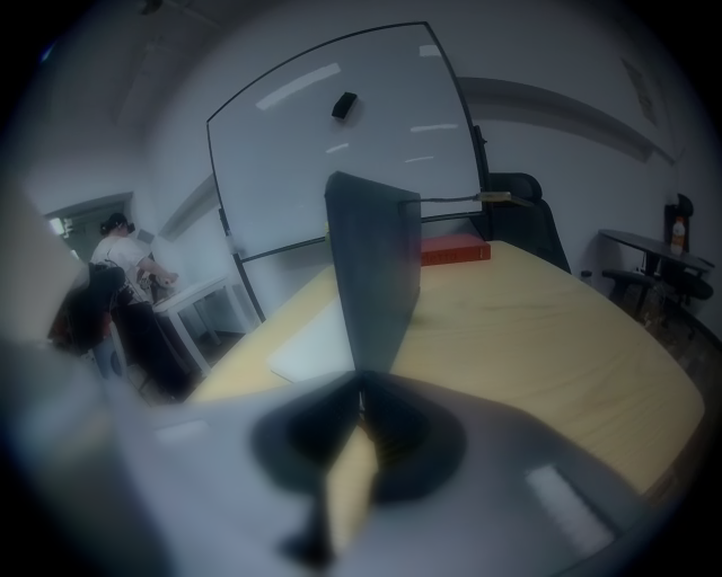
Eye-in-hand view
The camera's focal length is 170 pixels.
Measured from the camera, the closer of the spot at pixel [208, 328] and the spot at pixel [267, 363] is the spot at pixel [267, 363].
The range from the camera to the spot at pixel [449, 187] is 0.518 m.
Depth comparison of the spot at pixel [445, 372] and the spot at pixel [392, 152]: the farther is the spot at pixel [392, 152].
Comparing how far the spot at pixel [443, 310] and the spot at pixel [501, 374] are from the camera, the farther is the spot at pixel [443, 310].
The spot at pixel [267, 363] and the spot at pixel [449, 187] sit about 0.711 m from each other.
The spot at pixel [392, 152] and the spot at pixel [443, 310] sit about 0.589 m from each other.
